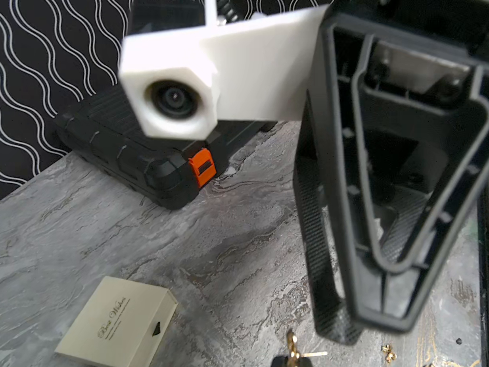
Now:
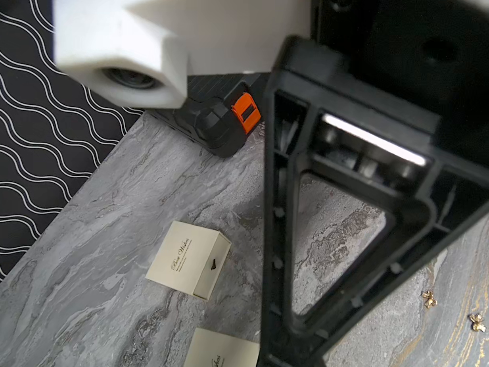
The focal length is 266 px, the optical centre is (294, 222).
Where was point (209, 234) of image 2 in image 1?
[155, 292]
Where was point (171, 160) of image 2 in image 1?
[101, 207]
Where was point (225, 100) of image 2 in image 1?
[183, 152]
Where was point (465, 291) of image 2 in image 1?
[417, 343]
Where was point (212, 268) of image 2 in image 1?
[155, 333]
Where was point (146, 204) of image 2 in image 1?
[60, 257]
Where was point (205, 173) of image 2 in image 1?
[146, 224]
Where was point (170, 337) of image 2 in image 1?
out of view
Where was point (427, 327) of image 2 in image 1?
out of view
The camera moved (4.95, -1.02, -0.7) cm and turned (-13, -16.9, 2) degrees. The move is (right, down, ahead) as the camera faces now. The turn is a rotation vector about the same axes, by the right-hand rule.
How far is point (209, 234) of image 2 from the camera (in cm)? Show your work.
Same point in image 1: (155, 292)
Lens distortion: small
Without the rotation = (155, 292) rotated by (13, 16.9, -2) degrees = (248, 229)
Parallax in x = 248 - 209 = 39 px
Pixels from centre = 248 - 294 = -46 px
Depth = (focal length × move right - pixels from centre × move ahead) / parallax = (266 × 4.95 - (-46) × (-0.7)) / 39 = (1316.7 - 32.2) / 39 = 1284.5 / 39 = 32.9 cm
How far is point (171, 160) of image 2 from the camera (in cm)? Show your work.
Same point in image 1: (101, 207)
Lens distortion: small
Without the rotation = (101, 207) rotated by (13, 16.9, -2) degrees = (197, 156)
Parallax in x = 197 - 171 = 26 px
Pixels from centre = 197 - 294 = -97 px
Depth = (focal length × move right - pixels from centre × move ahead) / parallax = (266 × 4.95 - (-97) × (-0.7)) / 26 = (1316.7 - 67.9) / 26 = 1248.8 / 26 = 48.0 cm
